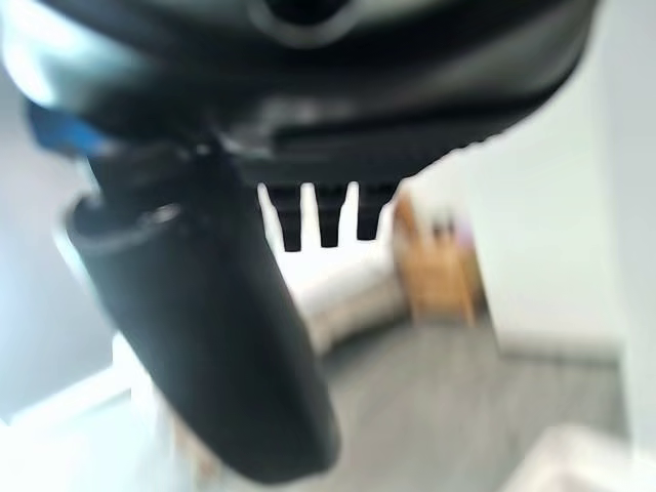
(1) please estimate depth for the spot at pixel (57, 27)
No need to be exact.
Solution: Roughly 2 in.
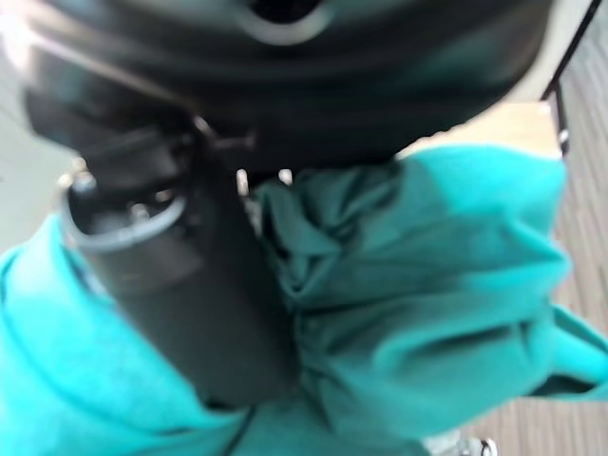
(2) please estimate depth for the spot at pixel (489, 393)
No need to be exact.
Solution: Roughly 4 in.
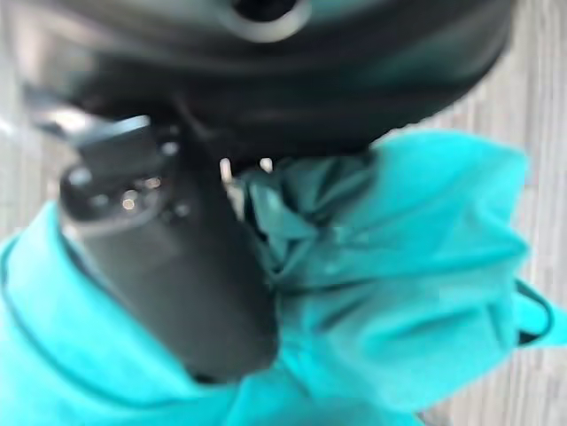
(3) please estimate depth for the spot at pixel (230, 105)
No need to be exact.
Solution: Roughly 3 in.
